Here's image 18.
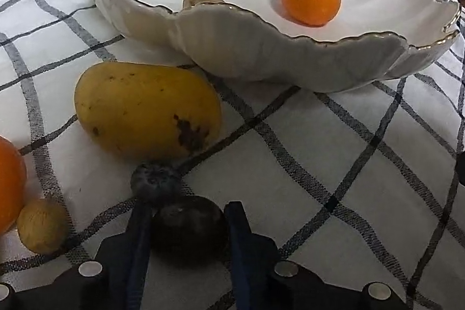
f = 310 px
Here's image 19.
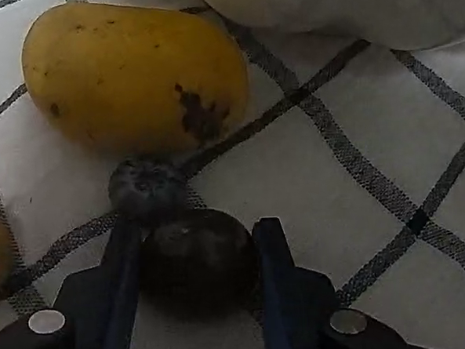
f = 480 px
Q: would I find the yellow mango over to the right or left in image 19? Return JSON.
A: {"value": "left"}
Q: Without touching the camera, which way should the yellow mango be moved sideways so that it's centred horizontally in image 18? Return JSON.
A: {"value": "right"}
